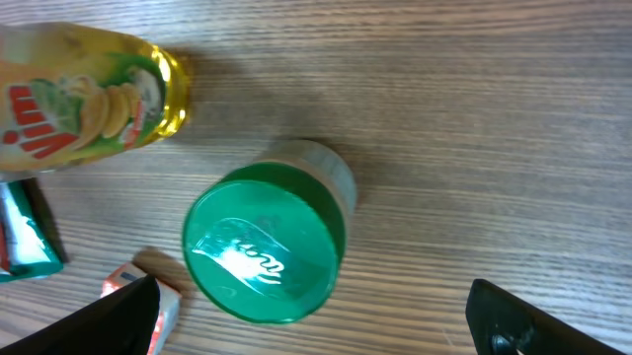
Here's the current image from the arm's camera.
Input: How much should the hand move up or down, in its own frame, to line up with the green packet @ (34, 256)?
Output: 9.9 cm down
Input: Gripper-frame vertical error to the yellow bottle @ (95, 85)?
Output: 5.0 cm up
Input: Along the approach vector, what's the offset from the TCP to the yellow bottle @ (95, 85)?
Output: 6.8 cm
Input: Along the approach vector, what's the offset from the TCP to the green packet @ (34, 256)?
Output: 13.9 cm
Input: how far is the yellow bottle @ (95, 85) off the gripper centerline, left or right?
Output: 9.4 cm left
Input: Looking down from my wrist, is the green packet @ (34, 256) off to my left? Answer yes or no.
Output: Yes
